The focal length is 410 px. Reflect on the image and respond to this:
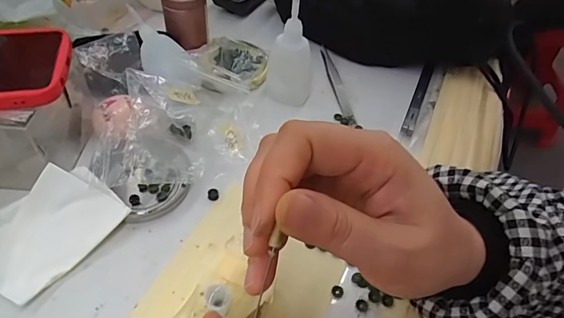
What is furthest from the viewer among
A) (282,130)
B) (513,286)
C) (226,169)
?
(226,169)

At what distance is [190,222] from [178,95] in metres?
0.113

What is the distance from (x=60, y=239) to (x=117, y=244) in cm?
3.7

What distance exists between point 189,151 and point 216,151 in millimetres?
22

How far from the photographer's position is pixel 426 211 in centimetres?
17.6

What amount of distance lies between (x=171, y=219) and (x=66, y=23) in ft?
0.804

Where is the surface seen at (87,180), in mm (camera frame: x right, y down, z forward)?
(-142, 16, 303)

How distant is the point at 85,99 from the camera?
1.190 ft

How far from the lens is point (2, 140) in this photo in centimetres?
28.1

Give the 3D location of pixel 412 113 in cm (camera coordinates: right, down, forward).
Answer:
(12.4, -4.3, 39.2)

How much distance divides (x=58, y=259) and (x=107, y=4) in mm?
341

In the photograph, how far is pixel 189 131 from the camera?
35.8 centimetres

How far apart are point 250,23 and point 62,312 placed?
1.262ft

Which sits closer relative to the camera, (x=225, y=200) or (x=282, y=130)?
(x=282, y=130)

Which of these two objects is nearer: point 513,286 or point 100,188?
point 513,286

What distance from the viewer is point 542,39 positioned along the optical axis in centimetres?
119.8

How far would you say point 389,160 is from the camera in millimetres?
172

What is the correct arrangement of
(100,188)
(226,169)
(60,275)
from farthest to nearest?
(226,169)
(100,188)
(60,275)

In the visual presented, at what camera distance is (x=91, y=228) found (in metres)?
0.292

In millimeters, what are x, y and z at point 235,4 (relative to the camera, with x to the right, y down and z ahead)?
(-56, -187, 501)

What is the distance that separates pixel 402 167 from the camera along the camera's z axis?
17.4 cm

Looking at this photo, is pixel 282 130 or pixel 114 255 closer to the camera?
pixel 282 130

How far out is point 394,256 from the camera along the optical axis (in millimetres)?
166
